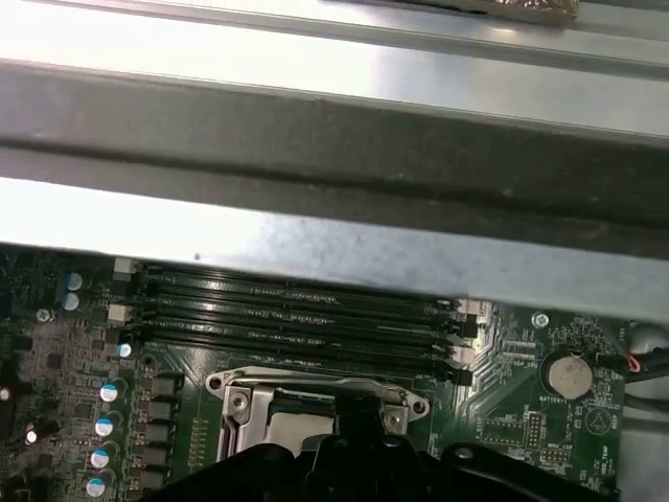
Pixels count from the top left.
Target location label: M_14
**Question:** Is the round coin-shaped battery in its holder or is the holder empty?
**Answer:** In its holder

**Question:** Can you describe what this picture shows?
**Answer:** A green computer circuit board with a processor socket, memory slots and a coin battery sits below a wide metal bar, with a dark gripper reaching in from the bottom edge.

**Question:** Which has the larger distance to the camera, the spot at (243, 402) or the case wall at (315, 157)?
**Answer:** spot at (243, 402)

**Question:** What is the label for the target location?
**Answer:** M_14

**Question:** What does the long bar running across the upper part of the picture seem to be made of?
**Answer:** It seems to be made of bare, silvery metal.

